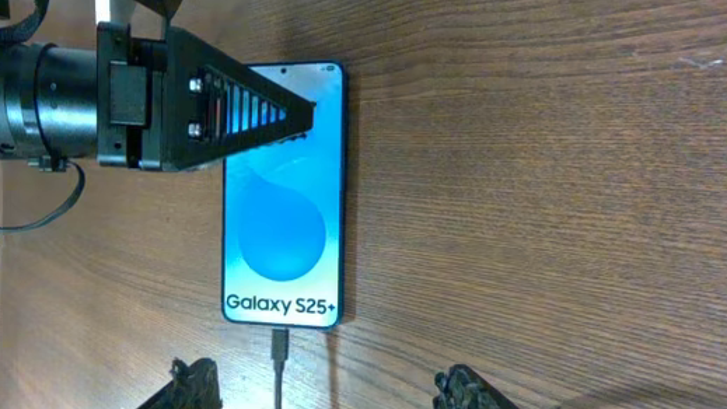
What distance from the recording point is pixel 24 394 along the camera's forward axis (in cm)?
63.8

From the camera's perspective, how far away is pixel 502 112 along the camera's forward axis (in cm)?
21.9

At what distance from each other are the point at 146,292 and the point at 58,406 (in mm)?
291

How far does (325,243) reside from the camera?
0.269m

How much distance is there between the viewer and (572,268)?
198mm

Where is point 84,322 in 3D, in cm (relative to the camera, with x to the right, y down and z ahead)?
(-32.7, 13.9, 50.7)

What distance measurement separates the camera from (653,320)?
180 mm

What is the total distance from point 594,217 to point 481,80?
3.27 inches

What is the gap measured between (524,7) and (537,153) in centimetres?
6.8

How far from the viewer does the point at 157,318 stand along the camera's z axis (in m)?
0.406

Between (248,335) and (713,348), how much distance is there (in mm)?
266

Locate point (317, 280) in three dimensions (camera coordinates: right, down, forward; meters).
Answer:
(-0.028, 0.046, 0.270)

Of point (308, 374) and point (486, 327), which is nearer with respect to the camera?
point (486, 327)

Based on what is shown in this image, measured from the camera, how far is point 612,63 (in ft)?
0.631

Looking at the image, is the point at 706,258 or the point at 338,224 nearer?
the point at 706,258

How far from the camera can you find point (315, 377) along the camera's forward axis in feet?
0.932

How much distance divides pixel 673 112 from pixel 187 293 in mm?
351

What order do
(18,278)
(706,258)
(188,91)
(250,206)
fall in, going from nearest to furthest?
(706,258), (188,91), (250,206), (18,278)

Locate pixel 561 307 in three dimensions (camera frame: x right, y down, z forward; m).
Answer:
(0.085, 0.045, 0.200)

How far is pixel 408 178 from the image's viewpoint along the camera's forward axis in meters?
0.249

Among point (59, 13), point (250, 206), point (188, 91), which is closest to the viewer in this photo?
point (188, 91)

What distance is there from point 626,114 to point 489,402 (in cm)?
15.7
